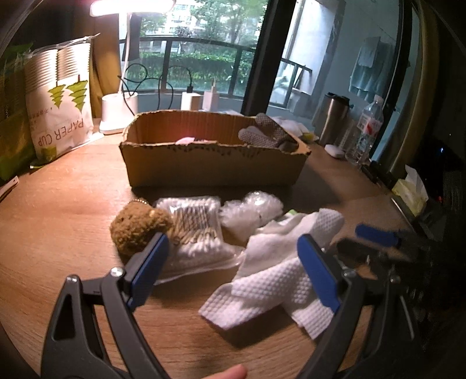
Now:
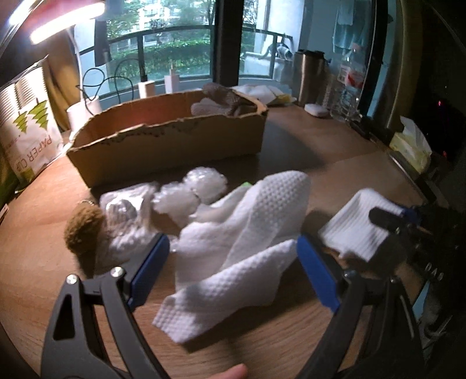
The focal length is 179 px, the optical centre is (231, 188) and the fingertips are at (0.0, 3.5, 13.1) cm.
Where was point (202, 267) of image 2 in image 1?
[261, 267]
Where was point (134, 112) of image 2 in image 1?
[183, 122]
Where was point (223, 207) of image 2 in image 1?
[286, 226]
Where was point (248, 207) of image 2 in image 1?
[304, 230]
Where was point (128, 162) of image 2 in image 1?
[185, 171]
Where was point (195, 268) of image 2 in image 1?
[255, 267]
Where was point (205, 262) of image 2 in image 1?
[265, 263]
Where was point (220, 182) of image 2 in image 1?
[279, 207]
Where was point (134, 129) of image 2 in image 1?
[202, 143]
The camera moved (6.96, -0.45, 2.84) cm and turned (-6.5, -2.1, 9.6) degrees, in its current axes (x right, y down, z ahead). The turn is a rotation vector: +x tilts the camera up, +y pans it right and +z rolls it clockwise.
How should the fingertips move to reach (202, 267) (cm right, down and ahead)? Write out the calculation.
Match in image 1: (261, 267)
Lens distortion: too large to triangulate
Depth ≈ 12.2 cm
Right of the camera ≈ -2.2 cm
Down from the camera ≈ 5.9 cm
From the fingertips = (right, down, depth) - fingertips = (-2.2, 5.9, 12.2) - (0.0, 3.5, 13.1) = (-2.2, 2.4, -0.9) cm
If I closed now, would that point be between the fingertips? no
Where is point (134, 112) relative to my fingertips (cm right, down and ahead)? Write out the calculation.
Match in image 1: (183, 122)
Lens distortion: too large to triangulate
Depth ≈ 25.3 cm
Right of the camera ≈ -16.5 cm
Down from the camera ≈ -12.9 cm
From the fingertips = (right, down, depth) - fingertips = (-16.5, -12.9, 25.3) - (0.0, 3.5, 13.1) = (-16.5, -16.4, 12.2) cm
If I closed now, would that point be between the fingertips? no
